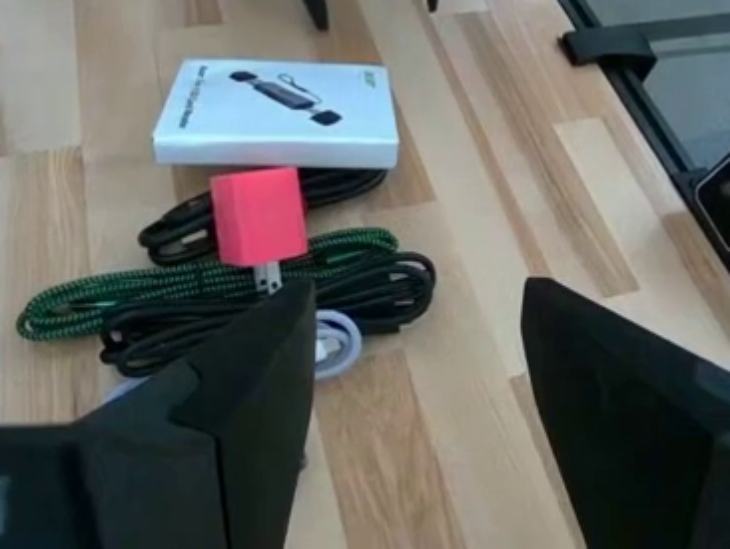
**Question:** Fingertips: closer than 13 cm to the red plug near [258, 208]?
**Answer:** no

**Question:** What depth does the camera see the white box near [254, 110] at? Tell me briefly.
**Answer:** Roughly 32 cm.

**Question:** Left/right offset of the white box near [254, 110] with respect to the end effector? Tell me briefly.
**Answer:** My estimate is 7 cm left.

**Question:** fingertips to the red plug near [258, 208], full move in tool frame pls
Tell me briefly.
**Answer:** You'd move 6 cm left, 4 cm down and 16 cm forward.

